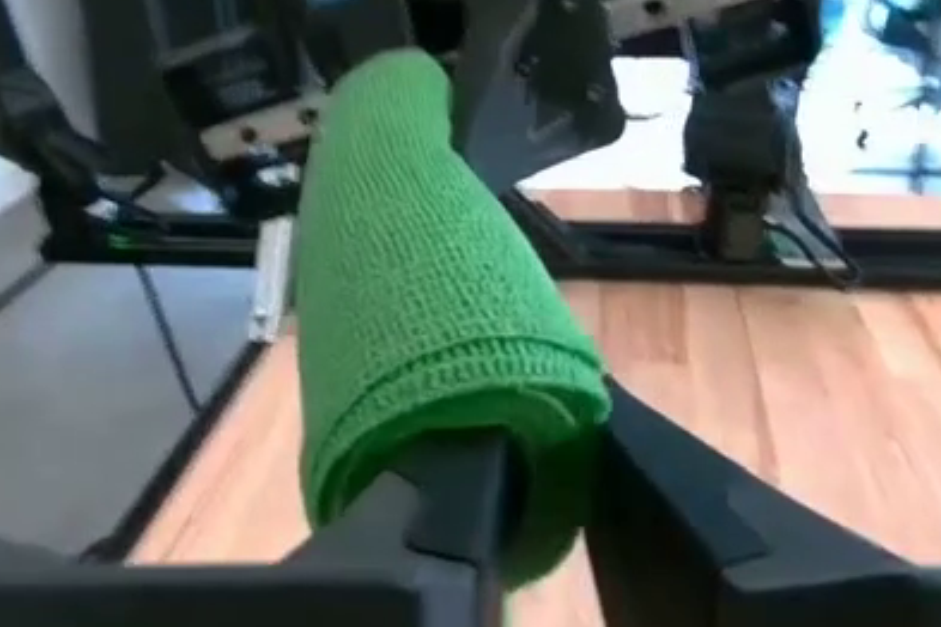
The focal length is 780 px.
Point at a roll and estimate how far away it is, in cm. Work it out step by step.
Location: (413, 293)
Endpoints: (300, 323), (573, 316)
Size in the image = √((573 - 300)² + (323 - 316)²) = 273 px
Real size ≈ 3.6 cm
Depth = focal length · real size / size in the image = 780 · 3.6 / 273 = 10.3 cm
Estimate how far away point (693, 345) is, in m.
0.56
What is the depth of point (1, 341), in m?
2.02
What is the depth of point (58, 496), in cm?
153.3
